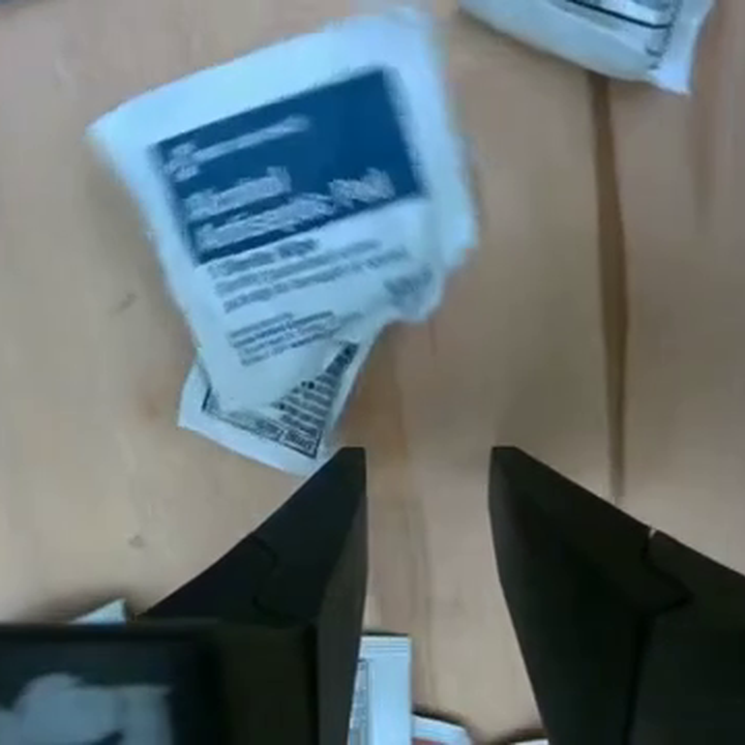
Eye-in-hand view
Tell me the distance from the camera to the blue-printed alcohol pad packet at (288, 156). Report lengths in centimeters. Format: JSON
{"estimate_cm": 10.3}
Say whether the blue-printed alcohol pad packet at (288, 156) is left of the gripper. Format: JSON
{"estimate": true}
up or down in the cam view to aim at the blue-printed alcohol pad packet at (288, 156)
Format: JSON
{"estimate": "up"}
